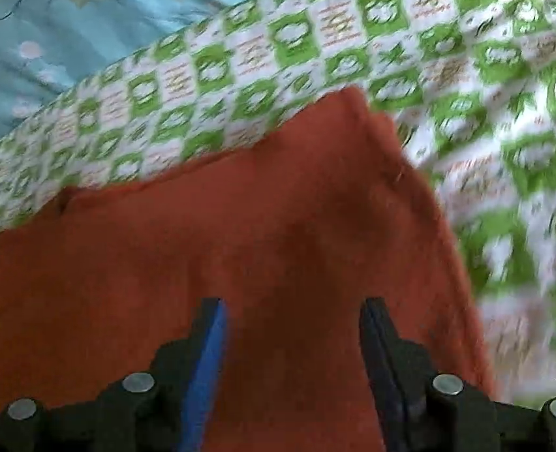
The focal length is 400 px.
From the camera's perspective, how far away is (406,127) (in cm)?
24.0

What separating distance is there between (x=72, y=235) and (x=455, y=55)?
34.7 cm

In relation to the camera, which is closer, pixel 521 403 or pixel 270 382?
pixel 521 403

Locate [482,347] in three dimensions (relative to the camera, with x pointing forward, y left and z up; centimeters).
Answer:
(13.4, -7.7, -4.7)

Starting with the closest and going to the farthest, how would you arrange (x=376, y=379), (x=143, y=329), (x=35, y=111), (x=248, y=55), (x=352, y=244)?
(x=376, y=379) < (x=352, y=244) < (x=143, y=329) < (x=248, y=55) < (x=35, y=111)

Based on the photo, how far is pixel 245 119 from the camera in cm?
32.1

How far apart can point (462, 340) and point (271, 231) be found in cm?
13.0

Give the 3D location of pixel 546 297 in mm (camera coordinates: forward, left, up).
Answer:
(148, -119, -34)

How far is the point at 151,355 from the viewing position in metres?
0.223

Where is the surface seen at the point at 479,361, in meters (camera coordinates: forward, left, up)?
(0.130, -0.075, -0.052)

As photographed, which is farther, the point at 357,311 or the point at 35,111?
the point at 35,111

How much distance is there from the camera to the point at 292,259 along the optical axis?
0.704 ft

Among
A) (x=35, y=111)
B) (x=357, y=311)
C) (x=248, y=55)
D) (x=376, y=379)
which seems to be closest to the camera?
(x=376, y=379)

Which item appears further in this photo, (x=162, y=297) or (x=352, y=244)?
(x=162, y=297)

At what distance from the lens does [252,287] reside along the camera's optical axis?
0.219m

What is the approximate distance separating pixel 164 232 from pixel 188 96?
0.499 feet

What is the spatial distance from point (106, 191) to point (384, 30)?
268 millimetres

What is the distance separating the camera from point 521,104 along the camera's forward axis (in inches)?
8.18

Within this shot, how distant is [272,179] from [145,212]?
0.351ft

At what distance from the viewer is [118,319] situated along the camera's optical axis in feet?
0.822

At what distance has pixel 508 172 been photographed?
0.633 ft

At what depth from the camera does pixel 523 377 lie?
0.439 feet

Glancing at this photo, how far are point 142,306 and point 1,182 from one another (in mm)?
390
